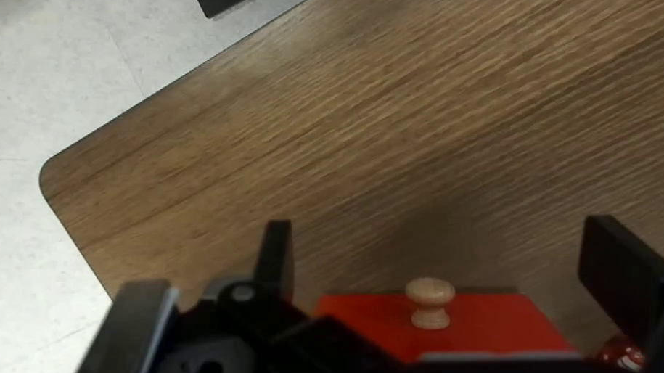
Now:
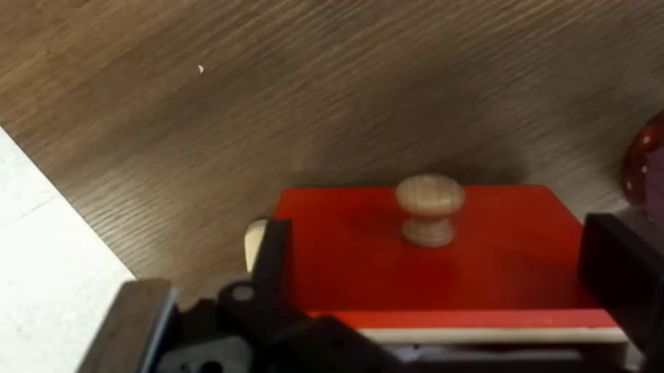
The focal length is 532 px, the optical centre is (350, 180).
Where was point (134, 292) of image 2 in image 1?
on the gripper
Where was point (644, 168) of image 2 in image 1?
out of view
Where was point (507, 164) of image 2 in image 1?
hidden
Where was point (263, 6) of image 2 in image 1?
[324, 245]
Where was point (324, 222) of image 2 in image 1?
out of view
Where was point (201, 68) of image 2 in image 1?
hidden
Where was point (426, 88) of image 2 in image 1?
hidden
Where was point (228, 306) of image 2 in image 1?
on the gripper
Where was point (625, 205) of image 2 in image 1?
out of view
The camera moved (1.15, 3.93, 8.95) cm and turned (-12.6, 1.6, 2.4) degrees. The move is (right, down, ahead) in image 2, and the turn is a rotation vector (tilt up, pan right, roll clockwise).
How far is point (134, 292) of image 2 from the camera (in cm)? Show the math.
Same point in image 1: it moves with the camera, so can't triangulate
Depth ≈ 11.1 cm
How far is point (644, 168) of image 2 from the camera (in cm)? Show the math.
Same point in image 1: out of view, so can't triangulate
Depth ≈ 21.4 cm
